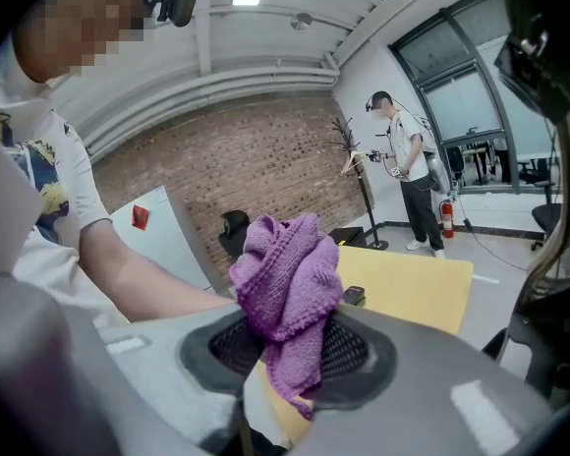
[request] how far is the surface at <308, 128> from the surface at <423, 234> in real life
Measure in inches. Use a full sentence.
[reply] Taking depth into account, the surface at <423, 234> and the surface at <308, 128> are 79.0 in apart.
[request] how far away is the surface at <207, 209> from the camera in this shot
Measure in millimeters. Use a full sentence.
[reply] From the lens, the surface at <207, 209> is about 1532 mm away.
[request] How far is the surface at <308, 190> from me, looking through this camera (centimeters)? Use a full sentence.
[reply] The z-distance from the camera to the surface at <308, 190> is 189.9 cm.
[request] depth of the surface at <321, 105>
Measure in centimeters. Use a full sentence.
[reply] The distance between the lens and the surface at <321, 105> is 189.4 cm.
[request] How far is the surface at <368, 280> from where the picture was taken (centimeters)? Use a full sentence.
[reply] Looking through the camera, the surface at <368, 280> is about 44.6 cm away.
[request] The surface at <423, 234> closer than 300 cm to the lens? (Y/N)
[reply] Y
